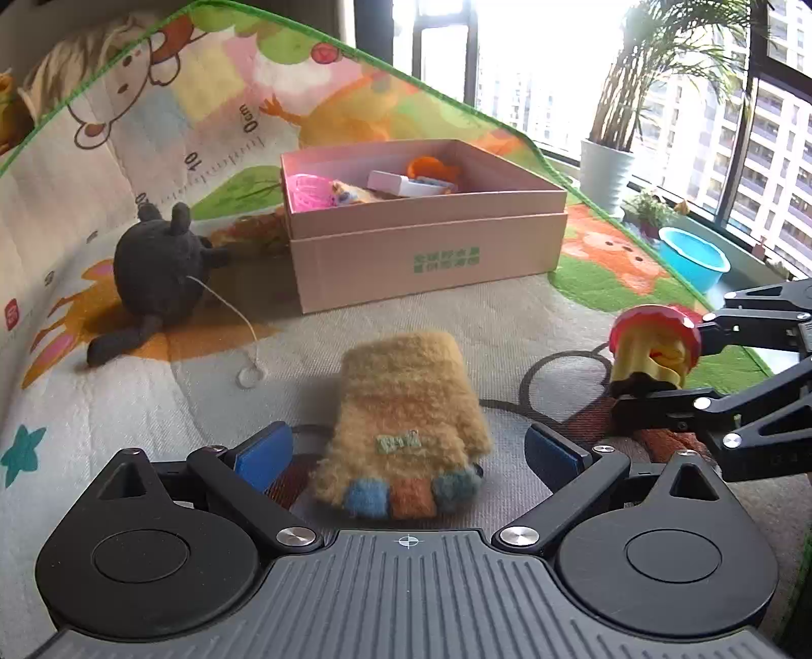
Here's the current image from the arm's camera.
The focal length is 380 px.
### If an editor dragged the two together until they overlapped, respecting occlusion by depth, which of the potted plant or the fuzzy yellow mitten would stay fully visible?
The fuzzy yellow mitten

### If the fuzzy yellow mitten and the black plush toy traded places, would the fuzzy yellow mitten end up to the right or left of the black plush toy?
Left

### Tapping the potted plant on its left side as the camera sees it: will that move the potted plant away from the fuzzy yellow mitten?
Yes

### Using screen coordinates where y increases downward, is the dy needed to move a cursor from the fuzzy yellow mitten to the potted plant negative or positive?
Negative

### After rotating the image a quarter turn to the right, would the black plush toy sit below or above the potted plant?
Above

